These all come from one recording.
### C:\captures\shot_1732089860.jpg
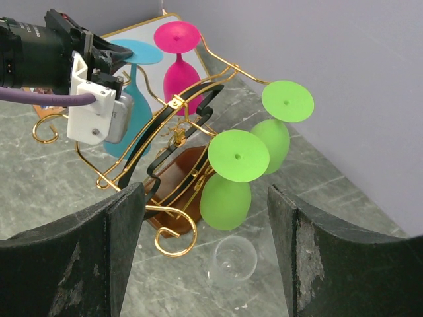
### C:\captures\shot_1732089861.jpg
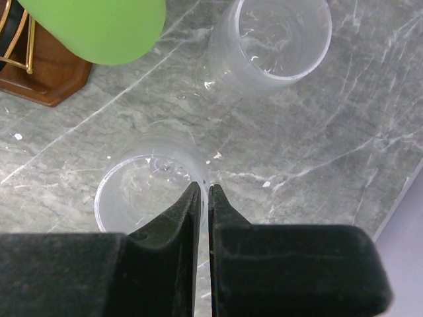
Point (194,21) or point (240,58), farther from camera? point (194,21)
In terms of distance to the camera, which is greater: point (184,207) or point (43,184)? point (43,184)
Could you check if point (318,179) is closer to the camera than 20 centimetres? no
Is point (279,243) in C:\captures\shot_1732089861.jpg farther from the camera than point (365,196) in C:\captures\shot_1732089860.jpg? no
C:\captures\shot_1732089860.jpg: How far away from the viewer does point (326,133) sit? approximately 62.7 centimetres
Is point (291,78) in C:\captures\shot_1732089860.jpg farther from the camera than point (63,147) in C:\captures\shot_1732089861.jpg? yes
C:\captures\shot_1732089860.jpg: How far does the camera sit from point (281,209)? approximately 11.7 centimetres
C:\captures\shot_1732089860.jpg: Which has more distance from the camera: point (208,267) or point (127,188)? point (208,267)
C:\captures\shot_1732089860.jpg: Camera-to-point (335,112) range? approximately 57.5 centimetres
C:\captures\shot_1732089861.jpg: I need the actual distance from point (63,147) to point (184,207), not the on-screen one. approximately 25.5 centimetres
